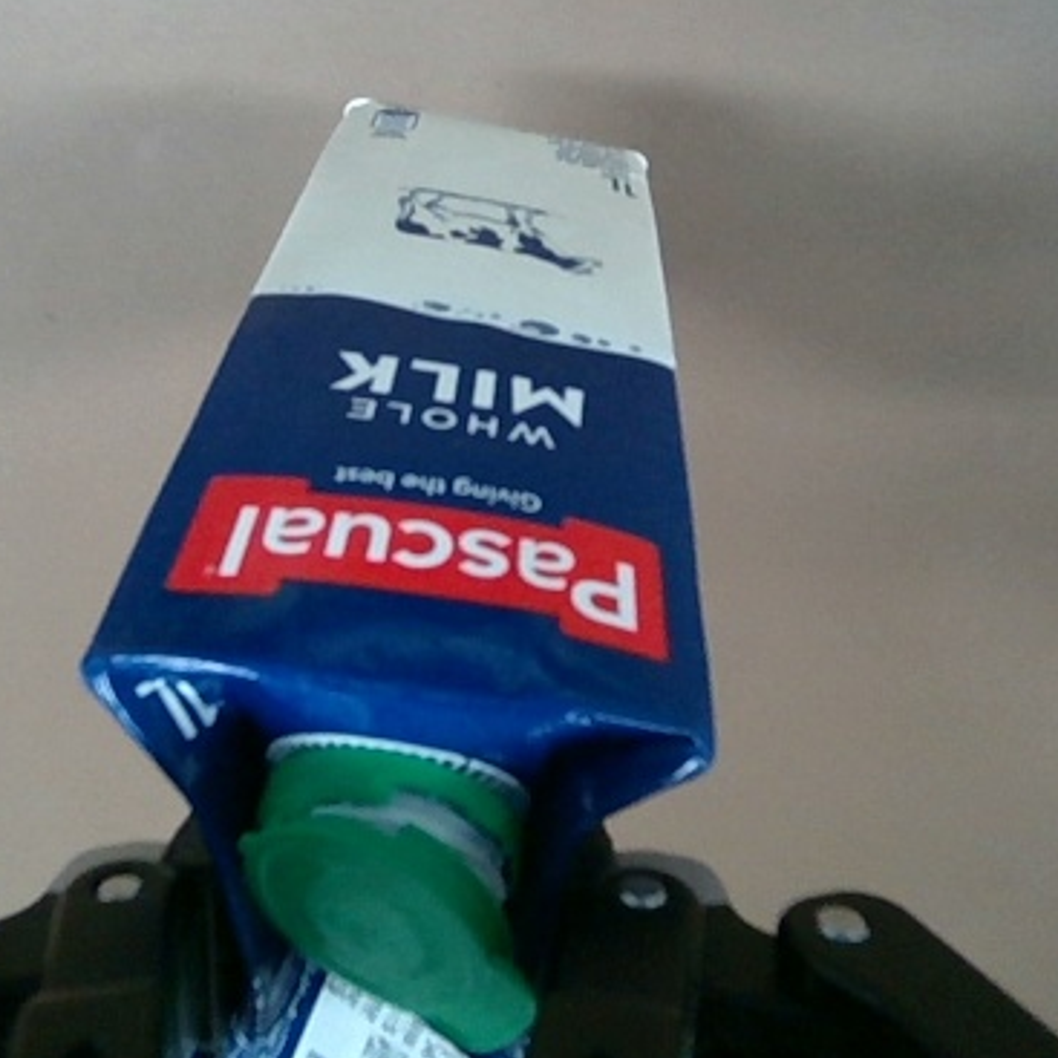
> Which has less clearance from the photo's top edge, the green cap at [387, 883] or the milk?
the milk
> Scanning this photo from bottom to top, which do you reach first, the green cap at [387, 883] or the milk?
the green cap
